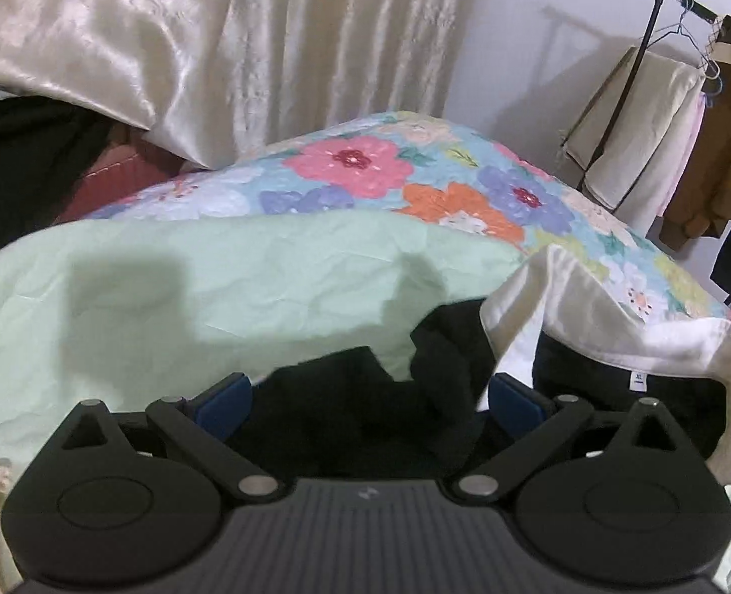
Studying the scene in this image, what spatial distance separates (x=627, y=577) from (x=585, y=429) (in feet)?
0.169

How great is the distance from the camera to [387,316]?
10.28 inches

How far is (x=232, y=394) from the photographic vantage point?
0.119 meters

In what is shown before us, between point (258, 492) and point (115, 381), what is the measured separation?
0.165m

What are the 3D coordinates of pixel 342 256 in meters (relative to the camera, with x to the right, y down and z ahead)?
(-0.018, -0.031, 0.293)

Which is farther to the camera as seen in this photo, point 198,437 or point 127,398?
point 127,398

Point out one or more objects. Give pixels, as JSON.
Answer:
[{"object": "crumpled black garment", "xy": [356, 410]}, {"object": "pale green bedspread", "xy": [222, 285]}, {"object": "white collar", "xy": [578, 321]}]

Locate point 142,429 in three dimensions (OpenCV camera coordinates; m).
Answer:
(-0.058, 0.034, 0.080)

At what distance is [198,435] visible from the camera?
0.077 metres

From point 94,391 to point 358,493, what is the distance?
18.2 centimetres

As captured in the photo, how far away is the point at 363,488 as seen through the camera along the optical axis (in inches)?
2.45

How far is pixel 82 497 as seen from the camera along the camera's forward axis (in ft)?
0.154

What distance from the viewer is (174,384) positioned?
0.186 meters

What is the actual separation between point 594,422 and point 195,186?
1.275ft

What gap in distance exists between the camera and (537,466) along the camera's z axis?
0.065 metres

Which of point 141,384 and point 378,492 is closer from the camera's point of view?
point 378,492

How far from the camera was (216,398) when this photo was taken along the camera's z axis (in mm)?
109
